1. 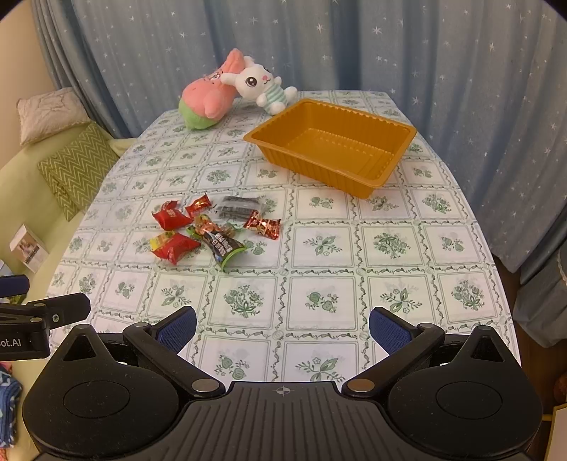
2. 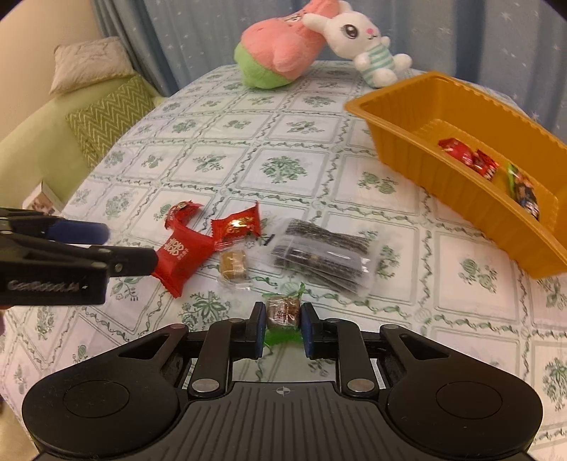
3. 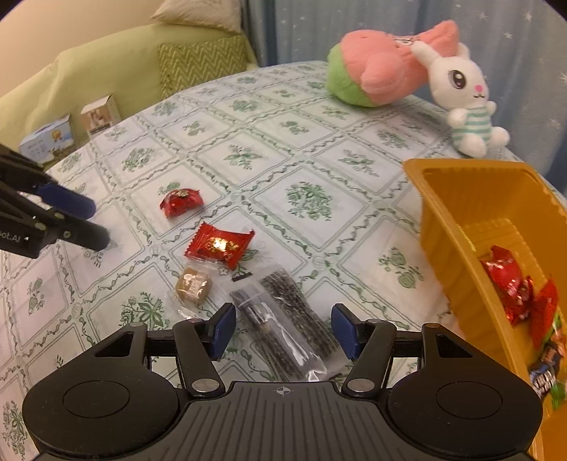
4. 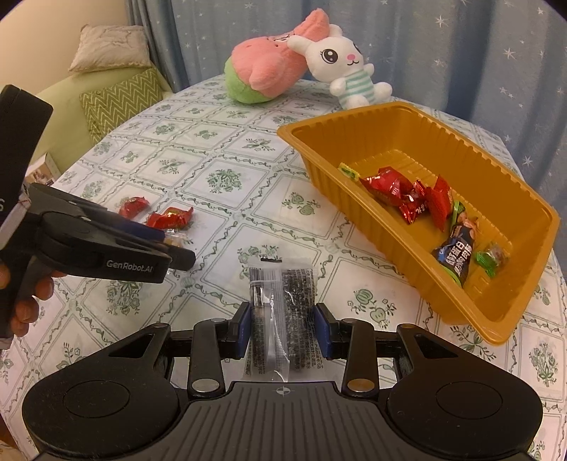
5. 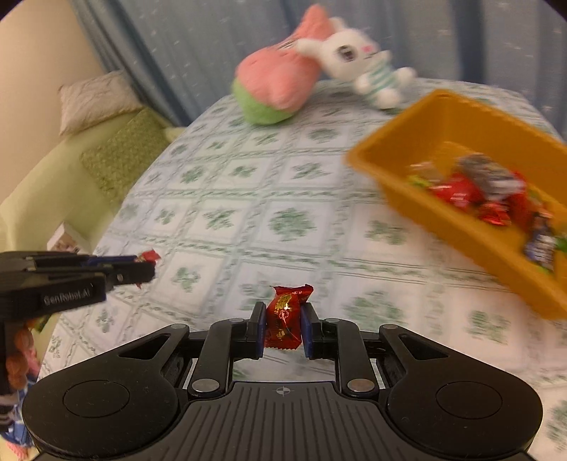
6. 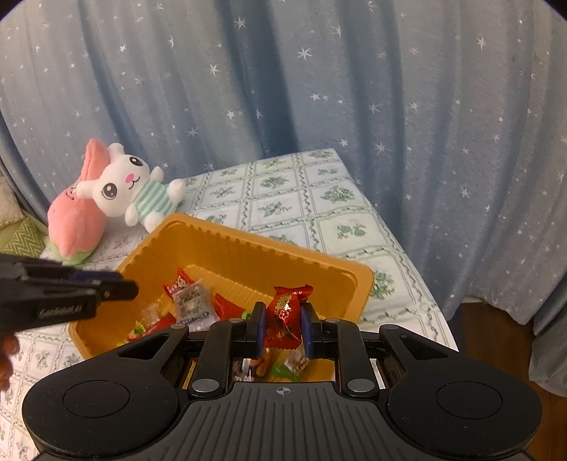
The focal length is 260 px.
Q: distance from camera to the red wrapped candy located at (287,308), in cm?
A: 13.4cm.
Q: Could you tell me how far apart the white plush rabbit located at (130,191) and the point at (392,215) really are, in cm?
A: 64.4cm.
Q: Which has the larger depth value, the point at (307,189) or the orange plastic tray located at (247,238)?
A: The point at (307,189).
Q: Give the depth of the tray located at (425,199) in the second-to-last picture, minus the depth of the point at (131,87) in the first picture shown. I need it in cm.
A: -84.4cm.
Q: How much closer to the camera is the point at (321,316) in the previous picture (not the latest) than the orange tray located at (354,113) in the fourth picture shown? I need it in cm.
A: 6.6cm.
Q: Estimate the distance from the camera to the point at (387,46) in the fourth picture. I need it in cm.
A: 51.5cm.
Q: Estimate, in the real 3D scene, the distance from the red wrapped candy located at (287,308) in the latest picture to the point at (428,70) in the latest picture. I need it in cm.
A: 56.7cm.
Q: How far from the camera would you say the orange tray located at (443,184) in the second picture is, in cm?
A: 19.7cm.
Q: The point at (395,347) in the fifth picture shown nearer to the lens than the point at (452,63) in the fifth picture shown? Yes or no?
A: Yes.
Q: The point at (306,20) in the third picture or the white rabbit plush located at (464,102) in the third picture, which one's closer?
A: The white rabbit plush located at (464,102) in the third picture.
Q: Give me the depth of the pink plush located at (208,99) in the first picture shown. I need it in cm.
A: 56.1cm.
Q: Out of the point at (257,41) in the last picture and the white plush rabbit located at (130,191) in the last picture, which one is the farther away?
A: The point at (257,41) in the last picture.
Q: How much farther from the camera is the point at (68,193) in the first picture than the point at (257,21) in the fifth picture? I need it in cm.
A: 40.2cm.
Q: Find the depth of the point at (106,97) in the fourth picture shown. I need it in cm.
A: 85.6cm.
